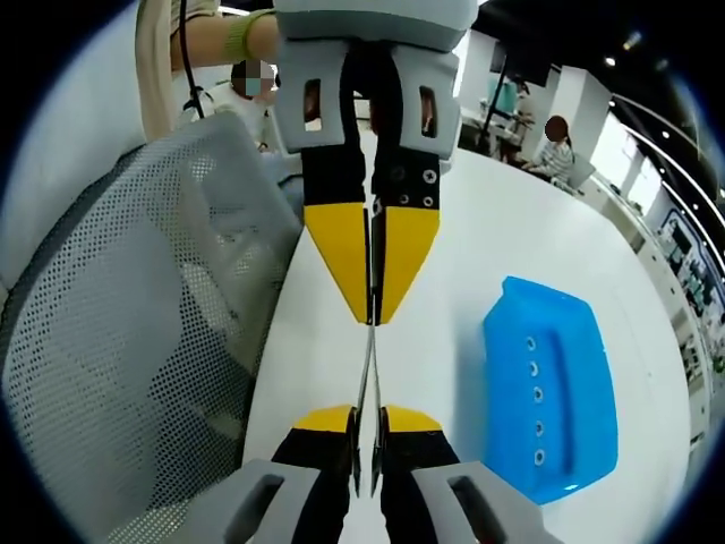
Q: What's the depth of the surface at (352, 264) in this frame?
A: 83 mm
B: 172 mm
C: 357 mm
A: A
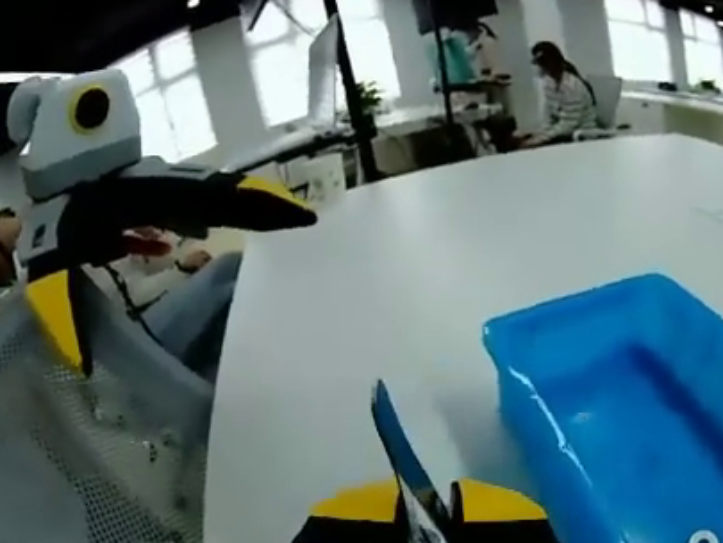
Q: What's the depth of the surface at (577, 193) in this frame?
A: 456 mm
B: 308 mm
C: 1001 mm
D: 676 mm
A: A
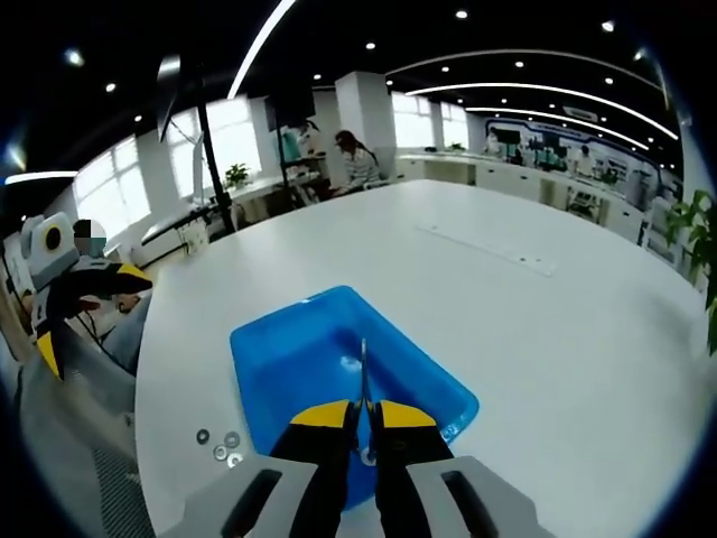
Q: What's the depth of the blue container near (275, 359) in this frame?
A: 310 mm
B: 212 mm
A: B
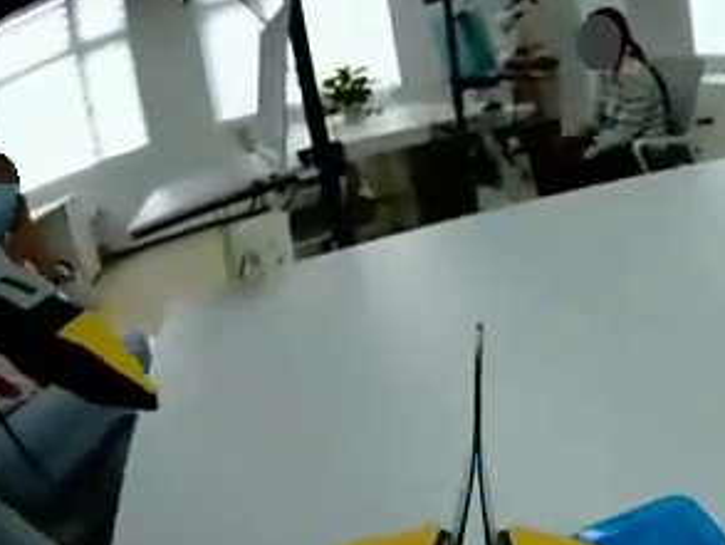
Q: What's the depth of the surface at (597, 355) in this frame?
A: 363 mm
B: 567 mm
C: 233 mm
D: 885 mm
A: A
